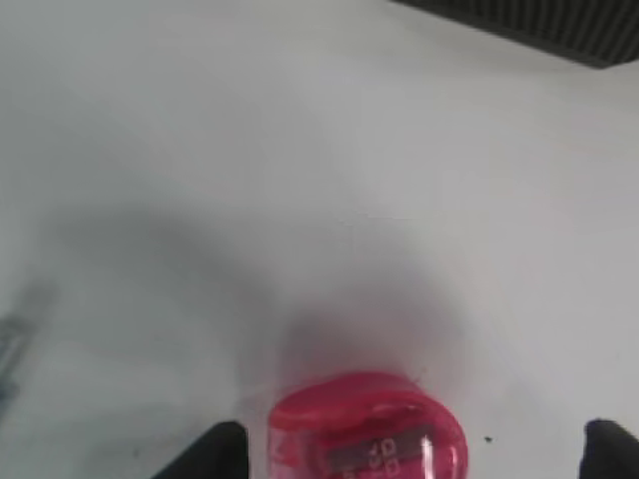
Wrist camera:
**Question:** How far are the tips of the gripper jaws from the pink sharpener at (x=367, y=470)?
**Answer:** 1.5cm

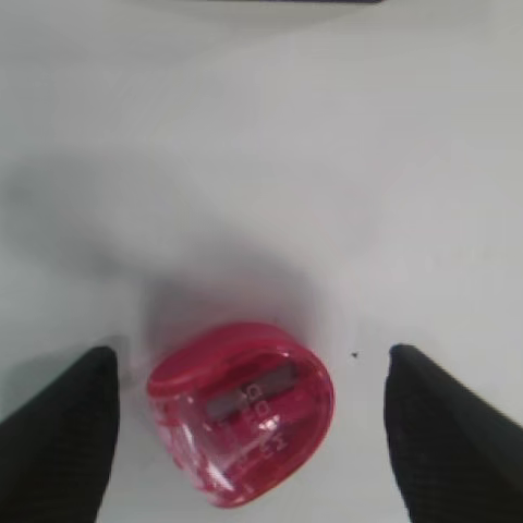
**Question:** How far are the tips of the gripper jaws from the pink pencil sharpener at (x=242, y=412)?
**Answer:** 0.6cm

